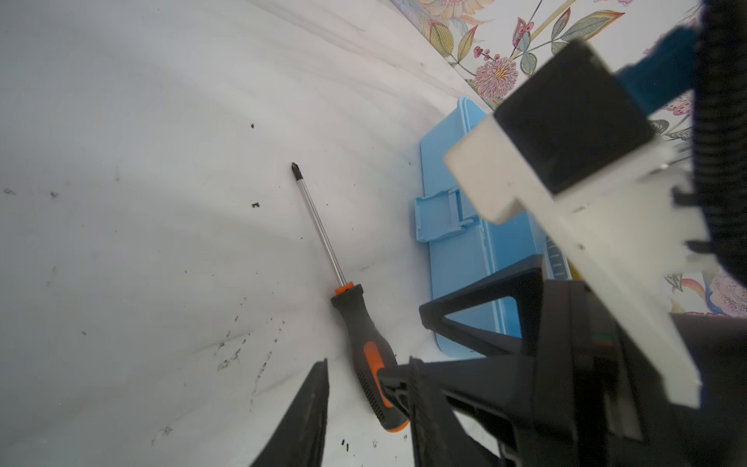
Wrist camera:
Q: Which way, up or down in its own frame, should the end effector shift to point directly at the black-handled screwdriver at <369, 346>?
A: down
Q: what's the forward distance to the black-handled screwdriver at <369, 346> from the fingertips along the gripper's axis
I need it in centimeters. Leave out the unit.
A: 6.7
